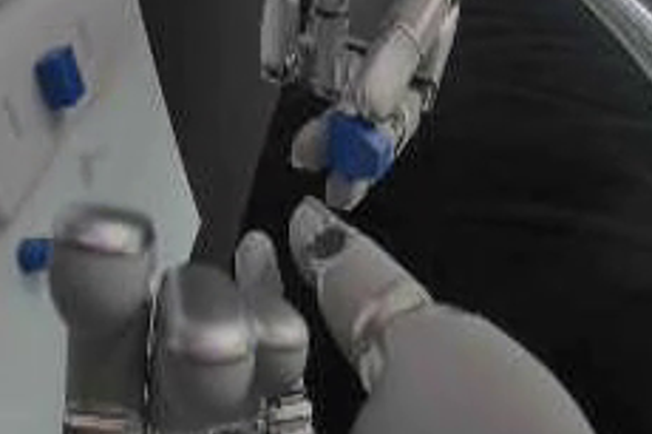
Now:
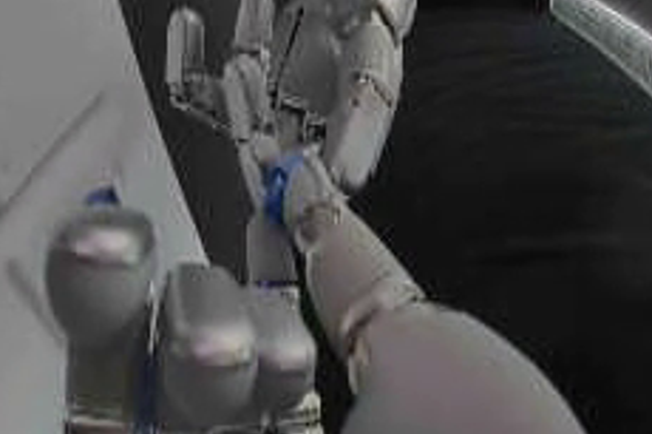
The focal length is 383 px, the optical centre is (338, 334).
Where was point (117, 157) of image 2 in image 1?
[82, 19]
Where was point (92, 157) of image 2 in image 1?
[53, 15]
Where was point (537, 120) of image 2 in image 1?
[545, 90]
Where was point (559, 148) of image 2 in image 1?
[564, 123]
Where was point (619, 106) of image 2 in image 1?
[629, 95]
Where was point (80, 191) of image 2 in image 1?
[36, 49]
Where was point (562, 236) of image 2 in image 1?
[558, 210]
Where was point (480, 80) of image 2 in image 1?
[491, 40]
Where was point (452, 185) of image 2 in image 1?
[451, 137]
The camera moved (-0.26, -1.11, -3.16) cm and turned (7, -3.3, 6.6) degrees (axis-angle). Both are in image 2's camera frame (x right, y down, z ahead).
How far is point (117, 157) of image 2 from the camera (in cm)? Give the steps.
In image 1: (82, 19)
Lens distortion: too large to triangulate
Depth by eye ≈ 22.3 cm
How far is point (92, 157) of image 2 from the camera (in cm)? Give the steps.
In image 1: (53, 15)
Lens distortion: too large to triangulate
Depth by eye ≈ 19.6 cm
